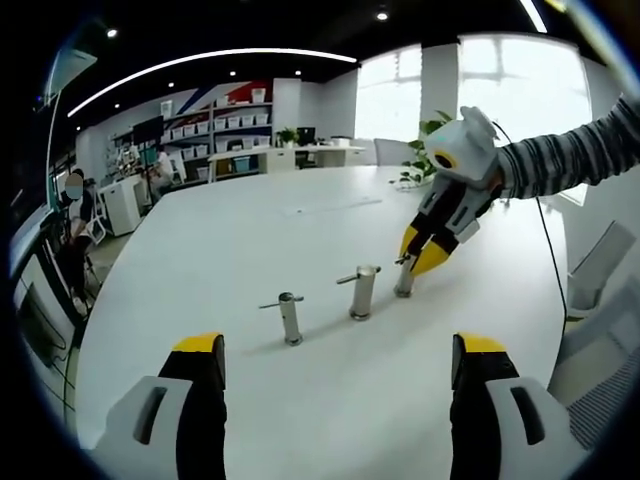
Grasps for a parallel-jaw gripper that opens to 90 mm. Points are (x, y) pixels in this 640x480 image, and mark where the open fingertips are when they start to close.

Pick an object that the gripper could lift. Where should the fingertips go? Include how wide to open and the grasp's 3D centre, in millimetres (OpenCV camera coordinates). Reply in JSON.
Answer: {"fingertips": [[346, 288], [374, 302]], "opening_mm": 34, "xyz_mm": [29, 53, 217]}

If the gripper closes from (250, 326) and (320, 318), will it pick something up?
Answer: Yes

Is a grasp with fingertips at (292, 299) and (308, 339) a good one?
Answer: Yes

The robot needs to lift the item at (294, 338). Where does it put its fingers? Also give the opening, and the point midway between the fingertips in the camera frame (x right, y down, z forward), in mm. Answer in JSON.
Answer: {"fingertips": [[256, 327], [314, 315]], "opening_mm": 56, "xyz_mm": [-43, 71, 183]}

